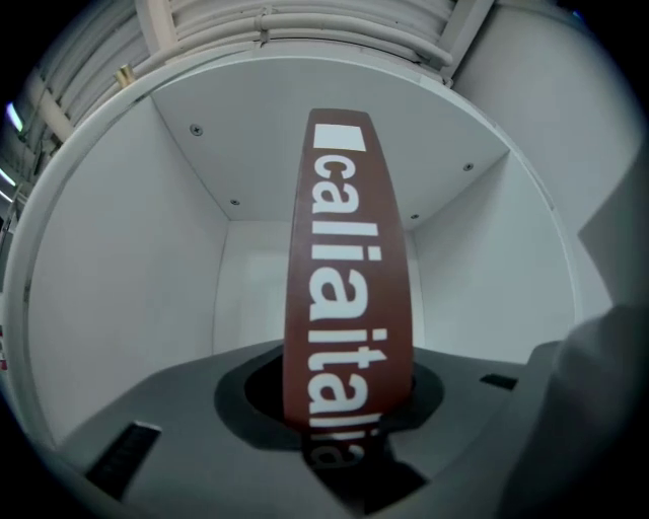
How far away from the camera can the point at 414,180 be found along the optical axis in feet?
0.564

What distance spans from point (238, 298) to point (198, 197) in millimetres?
163

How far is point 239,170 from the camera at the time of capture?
0.158 meters

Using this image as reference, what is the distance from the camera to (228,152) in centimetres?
13.1

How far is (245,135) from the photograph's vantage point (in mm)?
116

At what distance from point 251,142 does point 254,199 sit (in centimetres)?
9.7

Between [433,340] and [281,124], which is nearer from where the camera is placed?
[281,124]

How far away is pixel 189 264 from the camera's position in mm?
154

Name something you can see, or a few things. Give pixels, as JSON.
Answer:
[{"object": "brown book", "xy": [351, 253]}]

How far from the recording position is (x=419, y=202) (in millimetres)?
212

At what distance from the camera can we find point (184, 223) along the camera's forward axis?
5.50 inches

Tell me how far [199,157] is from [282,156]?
100 millimetres

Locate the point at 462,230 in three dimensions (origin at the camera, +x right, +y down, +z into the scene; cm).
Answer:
(20.9, -4.4, 18.3)

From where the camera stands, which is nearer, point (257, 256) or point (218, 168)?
point (218, 168)

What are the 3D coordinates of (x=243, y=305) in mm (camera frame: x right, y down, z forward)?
(-130, 75, 225)

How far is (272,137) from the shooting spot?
0.402 feet

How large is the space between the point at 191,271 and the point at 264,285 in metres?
0.110
